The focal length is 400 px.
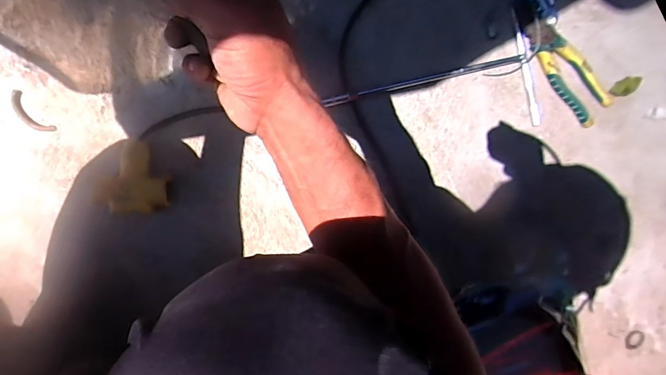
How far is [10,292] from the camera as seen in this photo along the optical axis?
499 mm

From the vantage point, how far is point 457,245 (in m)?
0.569

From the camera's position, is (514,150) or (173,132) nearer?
(173,132)

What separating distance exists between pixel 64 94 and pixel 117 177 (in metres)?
0.131

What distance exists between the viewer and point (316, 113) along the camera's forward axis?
27.1 cm

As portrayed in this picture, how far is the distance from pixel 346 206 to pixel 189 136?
31.3cm

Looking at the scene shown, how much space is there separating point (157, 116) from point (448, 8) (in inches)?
16.07

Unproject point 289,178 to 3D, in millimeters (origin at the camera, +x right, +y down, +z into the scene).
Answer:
(-32, -7, 294)

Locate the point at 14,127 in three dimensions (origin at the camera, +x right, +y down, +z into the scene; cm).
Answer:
(-39.2, -7.4, 49.5)

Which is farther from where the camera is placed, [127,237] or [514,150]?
[514,150]

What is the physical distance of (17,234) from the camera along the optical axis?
49.9cm

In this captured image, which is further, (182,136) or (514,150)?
(514,150)

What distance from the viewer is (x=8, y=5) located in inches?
19.61

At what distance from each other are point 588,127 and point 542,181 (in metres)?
0.100

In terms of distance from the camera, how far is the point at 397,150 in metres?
0.551

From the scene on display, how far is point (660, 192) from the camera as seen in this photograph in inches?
23.18

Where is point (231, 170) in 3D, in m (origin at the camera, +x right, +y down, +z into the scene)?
(-0.133, -0.022, 0.529)

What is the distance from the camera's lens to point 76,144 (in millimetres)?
505

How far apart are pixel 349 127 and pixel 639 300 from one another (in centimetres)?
50.3

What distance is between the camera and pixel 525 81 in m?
0.559

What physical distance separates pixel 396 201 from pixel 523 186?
177 millimetres
